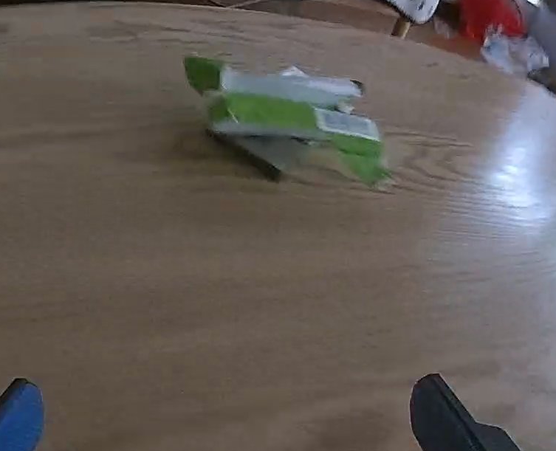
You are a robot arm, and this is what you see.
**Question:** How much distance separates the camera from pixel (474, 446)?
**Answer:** 7.7 cm

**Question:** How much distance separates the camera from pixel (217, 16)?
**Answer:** 37.9 cm

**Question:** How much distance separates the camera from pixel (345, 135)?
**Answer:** 24.0 cm

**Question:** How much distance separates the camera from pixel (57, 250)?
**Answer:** 19.4 cm

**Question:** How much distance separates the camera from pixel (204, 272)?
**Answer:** 21.3 cm

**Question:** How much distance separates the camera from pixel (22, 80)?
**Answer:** 25.9 cm

